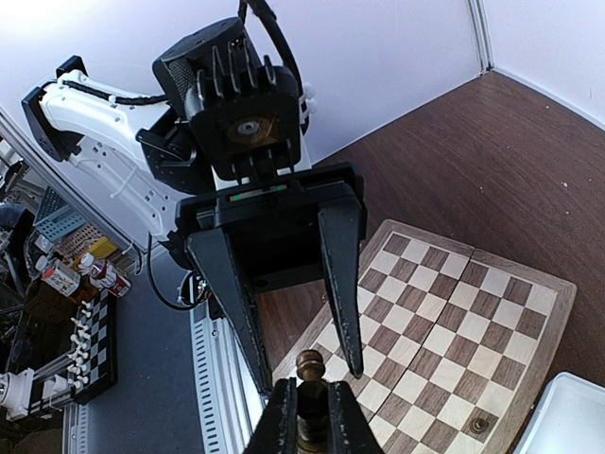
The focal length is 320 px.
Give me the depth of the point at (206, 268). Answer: It's about 13.7 centimeters away.
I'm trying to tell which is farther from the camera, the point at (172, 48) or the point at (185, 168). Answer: Looks like the point at (185, 168).
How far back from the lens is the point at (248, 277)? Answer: The depth is 18.2 centimeters.
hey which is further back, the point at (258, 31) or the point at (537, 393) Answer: The point at (258, 31) is more distant.
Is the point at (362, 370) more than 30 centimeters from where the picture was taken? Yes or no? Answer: No.
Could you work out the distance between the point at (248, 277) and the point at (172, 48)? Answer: It comes to 16.1 centimeters.
